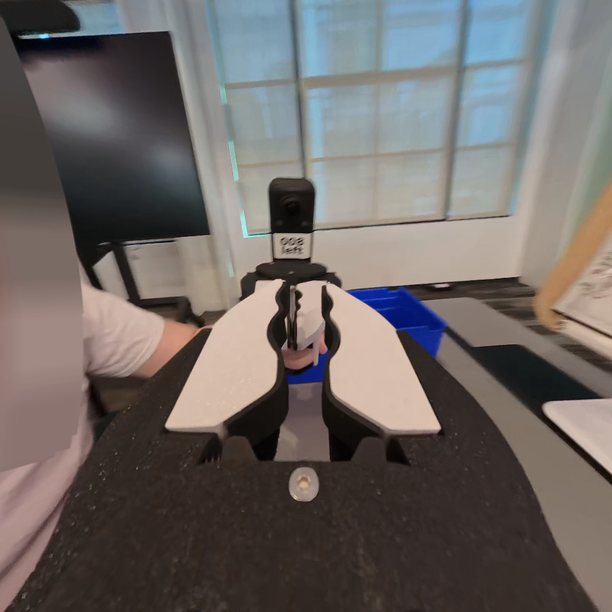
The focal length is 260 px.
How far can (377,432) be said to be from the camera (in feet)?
0.205

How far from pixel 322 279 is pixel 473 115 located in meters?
3.350

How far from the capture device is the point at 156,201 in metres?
1.487

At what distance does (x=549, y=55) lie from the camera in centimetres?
228.9

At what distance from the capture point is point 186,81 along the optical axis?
6.714 feet

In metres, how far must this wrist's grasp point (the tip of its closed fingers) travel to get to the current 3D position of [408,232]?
3.015

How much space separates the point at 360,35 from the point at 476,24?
1029 mm

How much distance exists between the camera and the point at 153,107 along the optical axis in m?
1.323

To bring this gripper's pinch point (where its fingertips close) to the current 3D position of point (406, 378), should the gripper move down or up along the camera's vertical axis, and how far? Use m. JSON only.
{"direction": "down", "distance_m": 0.032}

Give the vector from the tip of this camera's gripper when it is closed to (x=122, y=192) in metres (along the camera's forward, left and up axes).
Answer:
(1.313, 1.041, 0.634)

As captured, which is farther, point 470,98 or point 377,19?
point 470,98

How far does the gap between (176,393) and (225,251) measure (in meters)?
2.791

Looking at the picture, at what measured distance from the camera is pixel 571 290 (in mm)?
328

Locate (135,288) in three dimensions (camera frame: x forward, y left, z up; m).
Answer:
(1.753, 1.161, 0.121)

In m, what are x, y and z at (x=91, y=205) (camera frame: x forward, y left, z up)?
(1.466, 1.226, 0.576)

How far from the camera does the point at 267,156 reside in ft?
8.540

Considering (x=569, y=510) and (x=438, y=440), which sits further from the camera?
(x=569, y=510)

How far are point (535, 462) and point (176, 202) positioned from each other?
1.761m

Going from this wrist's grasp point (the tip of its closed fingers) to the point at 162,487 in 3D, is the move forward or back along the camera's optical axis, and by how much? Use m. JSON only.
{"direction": "back", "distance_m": 0.095}

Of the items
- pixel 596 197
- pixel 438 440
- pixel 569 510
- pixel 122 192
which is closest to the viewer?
pixel 438 440

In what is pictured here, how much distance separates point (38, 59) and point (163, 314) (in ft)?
6.464

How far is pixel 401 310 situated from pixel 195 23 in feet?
10.188

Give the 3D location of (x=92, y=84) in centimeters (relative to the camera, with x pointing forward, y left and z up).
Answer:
(126.9, 105.5, 109.6)

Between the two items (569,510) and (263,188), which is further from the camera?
(263,188)

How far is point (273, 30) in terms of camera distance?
226.6 cm

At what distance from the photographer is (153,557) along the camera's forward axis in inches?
1.57

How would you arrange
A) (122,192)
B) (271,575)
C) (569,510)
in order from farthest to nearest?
(122,192)
(569,510)
(271,575)
